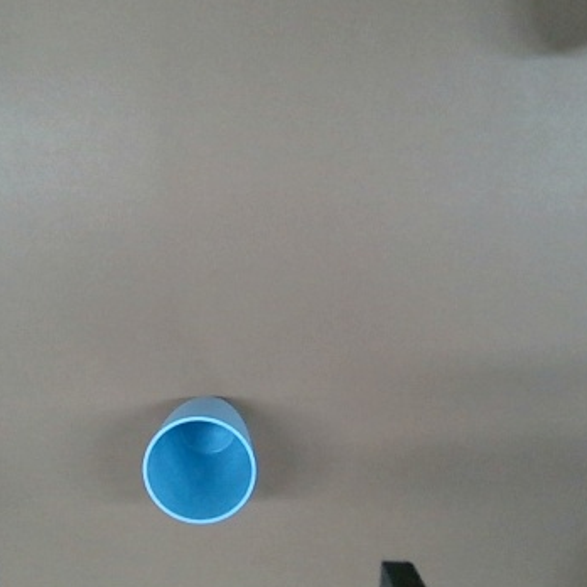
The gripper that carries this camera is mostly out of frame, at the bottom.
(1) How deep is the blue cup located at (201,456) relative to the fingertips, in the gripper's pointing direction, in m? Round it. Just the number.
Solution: 0.37
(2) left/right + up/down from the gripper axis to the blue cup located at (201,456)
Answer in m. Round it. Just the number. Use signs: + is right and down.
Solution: (-0.02, 0.08)
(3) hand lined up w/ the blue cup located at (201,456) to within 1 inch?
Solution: Nope
